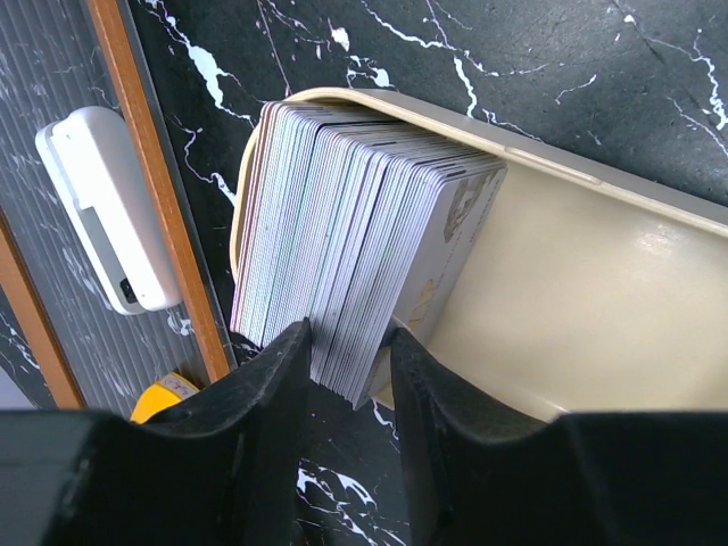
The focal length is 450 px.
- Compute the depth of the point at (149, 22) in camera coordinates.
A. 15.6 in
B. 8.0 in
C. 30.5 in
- B.
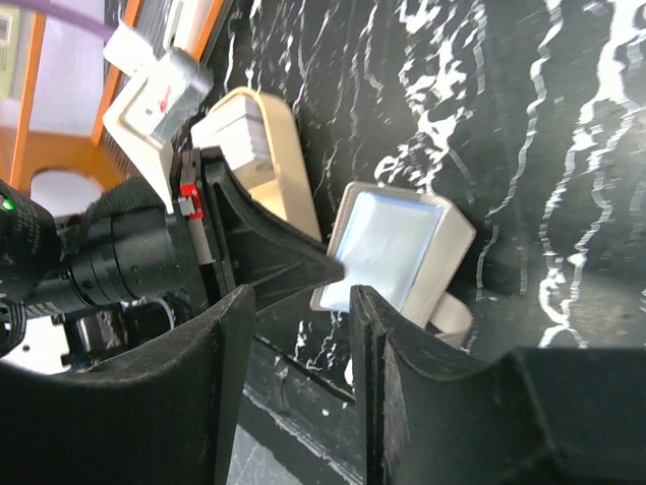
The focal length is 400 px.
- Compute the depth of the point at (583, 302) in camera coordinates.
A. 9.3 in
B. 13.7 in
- A.
